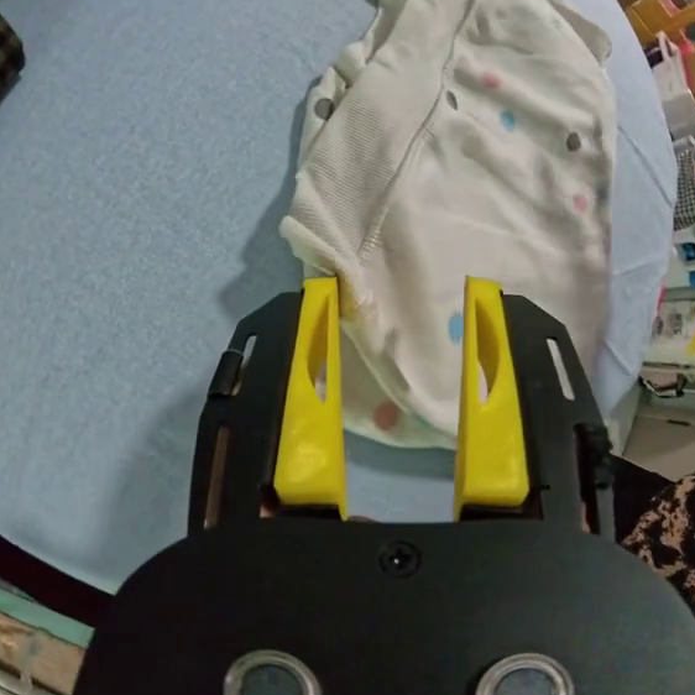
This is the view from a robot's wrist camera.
Relative to the camera, point (307, 15) sits at a depth of 20.6 cm.
The range from the camera to point (134, 43) is 17.4 cm.
From where the picture was taken, point (521, 262) is about 28.0 cm away.
The Euclidean distance from point (134, 43) to point (375, 486) measures 39.0 cm.
Relative to the camera, point (375, 486) sits at a depth of 26.0 cm.
Out of point (604, 14) and point (526, 245), the one further from the camera is point (604, 14).
The depth at point (233, 188) is 20.9 cm.
